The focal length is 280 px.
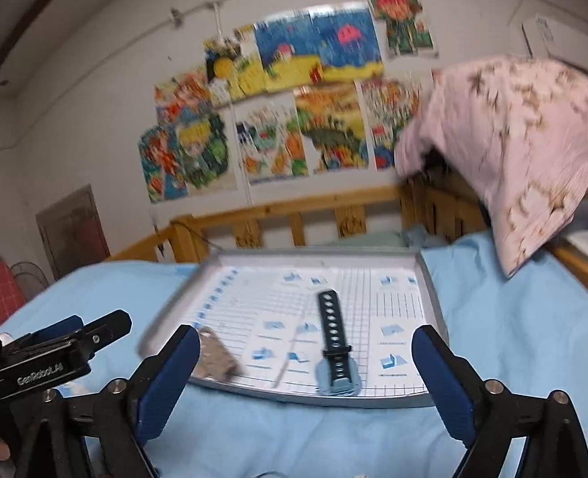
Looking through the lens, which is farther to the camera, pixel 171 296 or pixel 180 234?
pixel 180 234

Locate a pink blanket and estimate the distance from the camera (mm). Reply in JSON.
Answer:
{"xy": [525, 146], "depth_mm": 272}

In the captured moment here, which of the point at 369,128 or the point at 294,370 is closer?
the point at 294,370

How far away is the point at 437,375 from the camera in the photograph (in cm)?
7.6

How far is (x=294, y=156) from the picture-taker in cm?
111.5

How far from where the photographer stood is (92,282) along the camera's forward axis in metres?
0.425

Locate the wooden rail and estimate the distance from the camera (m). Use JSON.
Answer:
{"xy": [301, 214], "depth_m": 1.151}

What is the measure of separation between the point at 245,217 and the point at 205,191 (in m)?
0.245

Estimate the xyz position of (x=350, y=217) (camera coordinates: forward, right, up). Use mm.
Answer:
(1105, 227, 86)

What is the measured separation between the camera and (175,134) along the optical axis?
1159 mm

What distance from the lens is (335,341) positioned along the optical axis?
0.211 metres

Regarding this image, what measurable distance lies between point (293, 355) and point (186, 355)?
0.224 metres

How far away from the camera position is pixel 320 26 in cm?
91.3

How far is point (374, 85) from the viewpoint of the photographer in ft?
3.171

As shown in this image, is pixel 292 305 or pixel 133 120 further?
pixel 133 120

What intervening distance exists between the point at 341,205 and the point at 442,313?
83.2 cm

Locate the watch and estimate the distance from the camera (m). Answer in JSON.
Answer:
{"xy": [333, 344], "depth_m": 0.210}

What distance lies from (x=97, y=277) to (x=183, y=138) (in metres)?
0.910

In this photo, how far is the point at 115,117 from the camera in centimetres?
117.6

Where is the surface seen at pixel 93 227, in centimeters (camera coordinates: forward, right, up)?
(142.0, -127.9, 9.0)
